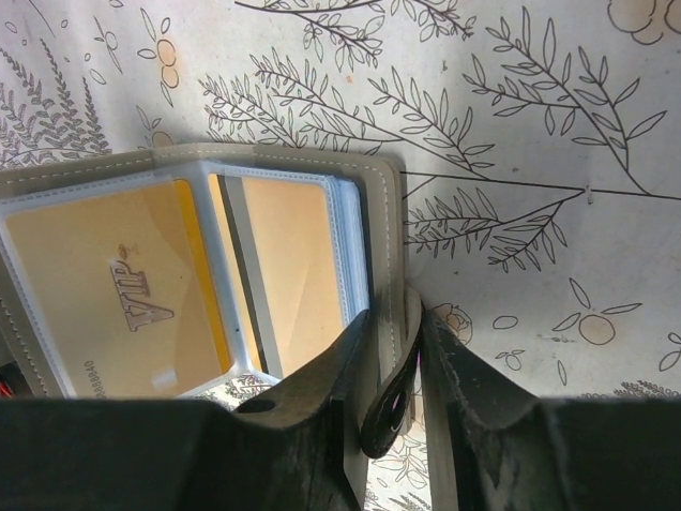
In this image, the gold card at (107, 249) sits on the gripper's left.
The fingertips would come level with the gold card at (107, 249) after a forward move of 1.9 cm.
